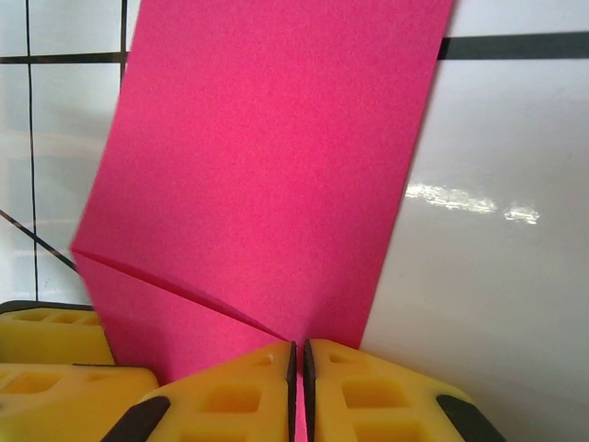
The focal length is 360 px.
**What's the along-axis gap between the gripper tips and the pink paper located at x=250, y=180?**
2.7 cm

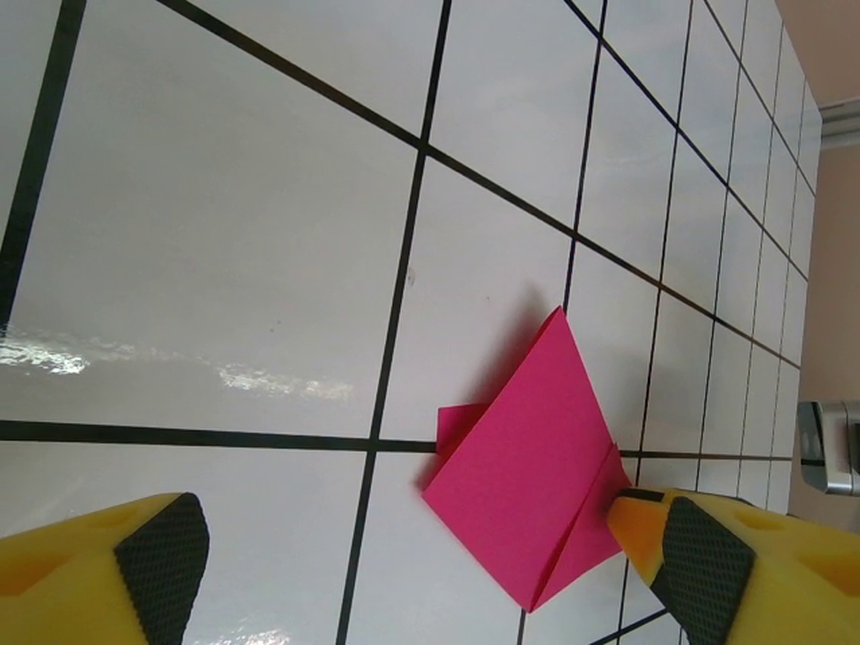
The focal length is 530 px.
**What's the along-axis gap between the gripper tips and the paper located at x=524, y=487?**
10.0 cm

